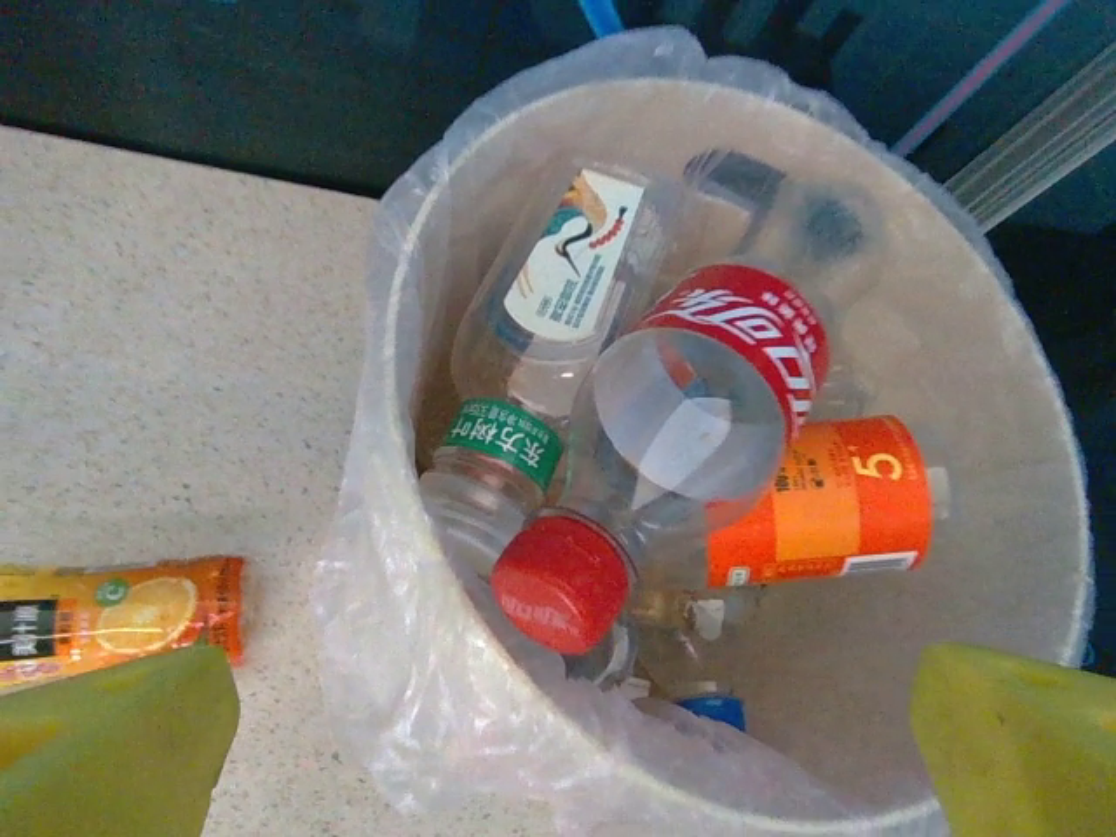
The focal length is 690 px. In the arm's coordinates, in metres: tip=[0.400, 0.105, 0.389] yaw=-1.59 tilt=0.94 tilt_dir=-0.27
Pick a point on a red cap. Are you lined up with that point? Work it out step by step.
Red cap: at (560, 576)
Going straight down, the gripper lands at: (458, 708)
Gap right in the picture ≈ 0.015 m
Gap up in the picture ≈ 0.025 m
Picture right, in the arm's axes = (cos(yaw), sin(yaw)) = (cos(-1.59), sin(-1.59)) = (-0.019, -1.000)
Picture up, in the arm's axes = (-sin(yaw), cos(yaw)) = (1.000, -0.019)
Move = gap right × picture right + gap up × picture up = 0.015 × (-0.019, -1.000) + 0.025 × (1.000, -0.019) = (0.025, -0.015) m
Target = tip + move = (0.400, 0.105) + (0.025, -0.015) = (0.425, 0.090) m
Distance to move = √(0.025² + (-0.015)²) = 0.029 m
Lined up (within 0.02 m)? 0.029 ≥ 0.02, so no
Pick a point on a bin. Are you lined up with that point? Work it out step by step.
Bin: at (431, 701)
Going straight down, the gripper lands at: (458, 708)
Gap right in the picture ≈ -0.006 m
Gap up in the picture ≈ 0.002 m
Picture right, in the arm's axes = (cos(yaw), sin(yaw)) = (cos(-1.59), sin(-1.59)) = (-0.019, -1.000)
Picture up, in the arm's axes = (-sin(yaw), cos(yaw)) = (1.000, -0.019)
Move = gap right × picture right + gap up × picture up = -0.006 × (-0.019, -1.000) + 0.002 × (1.000, -0.019) = (0.002, 0.006) m
Target = tip + move = (0.400, 0.105) + (0.002, 0.006) = (0.402, 0.111) m
Distance to move = √(0.002² + 0.006²) = 0.006 m
Lined up (within 0.02 m)? 0.006 < 0.02, so yes
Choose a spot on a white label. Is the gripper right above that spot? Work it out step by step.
White label: at (555, 297)
Going straight down, the gripper lands at: (458, 708)
Gap right in the picture ≈ 0.026 m
Gap up in the picture ≈ 0.130 m
Picture right, in the arm's axes = (cos(yaw), sin(yaw)) = (cos(-1.59), sin(-1.59)) = (-0.019, -1.000)
Picture up, in the arm's axes = (-sin(yaw), cos(yaw)) = (1.000, -0.019)
Move = gap right × picture right + gap up × picture up = 0.026 × (-0.019, -1.000) + 0.130 × (1.000, -0.019) = (0.130, -0.028) m
Target = tip + move = (0.400, 0.105) + (0.130, -0.028) = (0.530, 0.077) m
Distance to move = √(0.130² + (-0.028)²) = 0.133 m
Lined up (within 0.02 m)? 0.133 ≥ 0.02, so no
